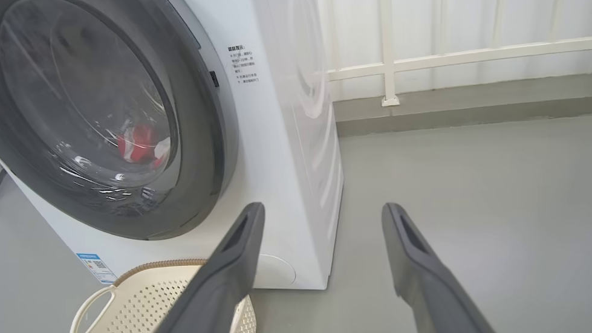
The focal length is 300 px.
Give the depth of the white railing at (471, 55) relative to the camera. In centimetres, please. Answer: The white railing at (471, 55) sits about 108.1 centimetres away.
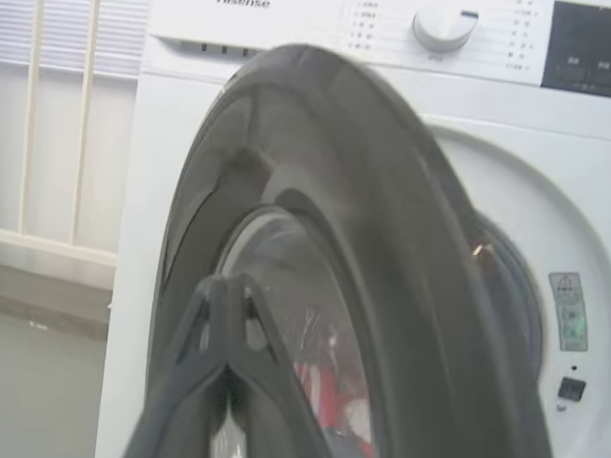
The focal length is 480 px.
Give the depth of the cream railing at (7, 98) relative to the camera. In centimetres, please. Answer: The cream railing at (7, 98) sits about 112.2 centimetres away.
